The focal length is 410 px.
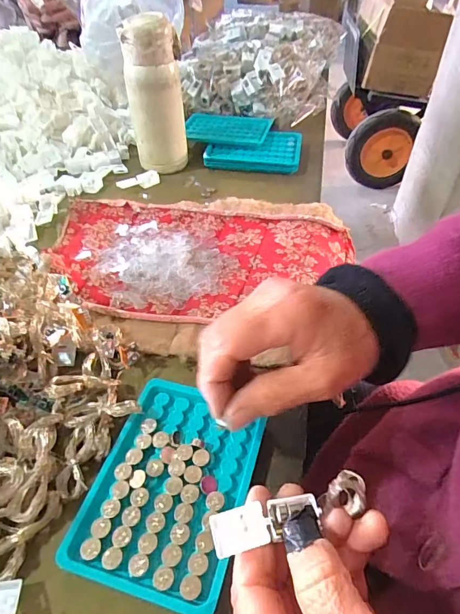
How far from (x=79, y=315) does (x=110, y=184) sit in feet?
0.91

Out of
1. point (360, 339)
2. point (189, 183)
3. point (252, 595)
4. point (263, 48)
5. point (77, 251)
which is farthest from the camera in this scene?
point (263, 48)

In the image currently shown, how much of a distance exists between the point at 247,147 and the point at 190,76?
178 mm

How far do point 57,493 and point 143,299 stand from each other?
17.8cm

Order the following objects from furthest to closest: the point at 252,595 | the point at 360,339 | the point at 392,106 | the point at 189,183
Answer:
the point at 392,106, the point at 189,183, the point at 360,339, the point at 252,595

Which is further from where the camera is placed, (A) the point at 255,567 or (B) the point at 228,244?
(B) the point at 228,244

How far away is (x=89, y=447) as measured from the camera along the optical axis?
0.28 metres

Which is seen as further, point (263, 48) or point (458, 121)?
point (458, 121)

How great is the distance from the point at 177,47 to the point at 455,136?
0.96m

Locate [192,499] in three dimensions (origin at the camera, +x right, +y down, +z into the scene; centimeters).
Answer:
(-2.3, 11.9, 25.3)

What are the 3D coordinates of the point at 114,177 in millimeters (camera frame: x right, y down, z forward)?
(-157, -176, 560)

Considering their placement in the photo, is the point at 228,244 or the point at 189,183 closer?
the point at 228,244

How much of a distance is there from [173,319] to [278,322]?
0.515 ft

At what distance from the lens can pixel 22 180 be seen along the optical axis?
20.93 inches

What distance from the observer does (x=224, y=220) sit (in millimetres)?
468

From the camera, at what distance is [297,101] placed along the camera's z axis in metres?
0.63

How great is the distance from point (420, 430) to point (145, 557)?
27.0 cm

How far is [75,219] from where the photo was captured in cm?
47.7

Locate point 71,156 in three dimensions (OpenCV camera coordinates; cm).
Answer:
(-22.3, -21.1, 58.2)

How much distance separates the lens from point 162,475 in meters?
0.26

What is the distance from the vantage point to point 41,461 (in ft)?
0.85

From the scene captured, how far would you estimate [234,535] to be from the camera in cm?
20.3

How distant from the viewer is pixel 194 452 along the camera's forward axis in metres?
0.27
